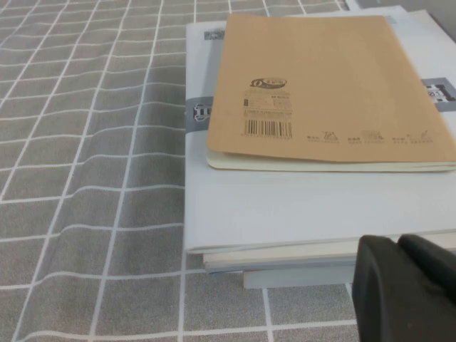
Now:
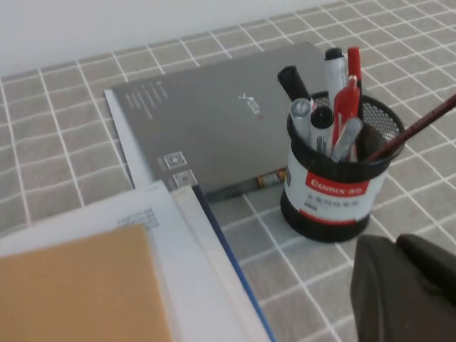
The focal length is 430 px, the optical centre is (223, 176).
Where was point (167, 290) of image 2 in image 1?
[404, 49]
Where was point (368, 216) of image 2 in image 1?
out of view
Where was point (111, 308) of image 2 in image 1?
[359, 46]
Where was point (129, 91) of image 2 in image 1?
out of view
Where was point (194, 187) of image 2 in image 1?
[428, 13]
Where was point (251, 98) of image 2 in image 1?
out of view
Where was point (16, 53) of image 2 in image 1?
out of view
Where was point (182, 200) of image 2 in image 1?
[417, 16]
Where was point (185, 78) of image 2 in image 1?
out of view
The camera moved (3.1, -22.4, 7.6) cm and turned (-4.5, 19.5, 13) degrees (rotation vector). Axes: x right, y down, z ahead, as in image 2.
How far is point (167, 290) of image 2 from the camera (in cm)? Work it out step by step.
In image 1: (404, 49)
Lens distortion: small
Without the rotation = (404, 49) rotated by (4.5, -19.5, -13) degrees = (217, 1)
Parallax in y = 1 − 290 = -289 px
Pixels from centre = 1 − 176 = -175 px
Depth = (focal length × move down − pixels from centre × move ahead) ÷ parallax = (430 × (-22.4) − (-175) × 7.6) ÷ (-289) = (-9632 − (-1330)) ÷ (-289) = -8302 ÷ (-289) = 28.7 cm
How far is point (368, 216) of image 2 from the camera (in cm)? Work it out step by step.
In image 1: out of view, so can't triangulate
Estimated depth ≈ 36.6 cm
